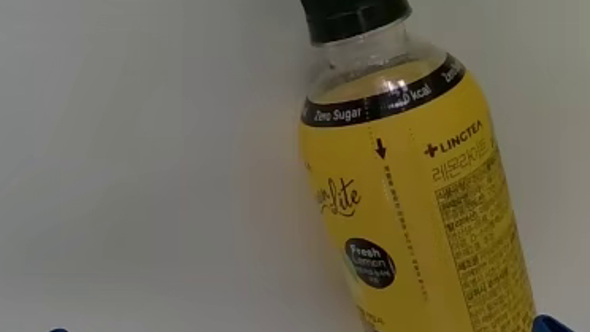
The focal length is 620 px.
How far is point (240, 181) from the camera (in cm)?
22.9
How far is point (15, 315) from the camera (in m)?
0.212
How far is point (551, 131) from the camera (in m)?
0.274
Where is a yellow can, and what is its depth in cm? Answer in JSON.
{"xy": [417, 245], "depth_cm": 18.9}
